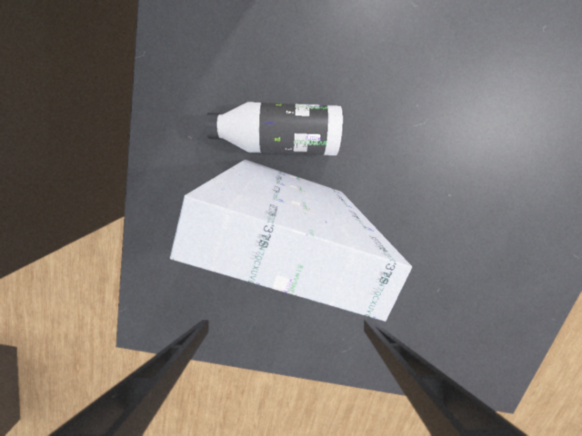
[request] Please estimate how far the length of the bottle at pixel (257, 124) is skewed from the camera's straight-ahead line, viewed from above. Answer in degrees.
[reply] 85 degrees
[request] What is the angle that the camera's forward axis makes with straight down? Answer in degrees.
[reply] 16 degrees
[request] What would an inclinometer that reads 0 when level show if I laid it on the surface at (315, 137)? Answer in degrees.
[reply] 17 degrees
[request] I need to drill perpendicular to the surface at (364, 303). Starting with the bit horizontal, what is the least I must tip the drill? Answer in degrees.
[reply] 90 degrees
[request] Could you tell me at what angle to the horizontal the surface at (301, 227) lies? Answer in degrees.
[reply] 90 degrees
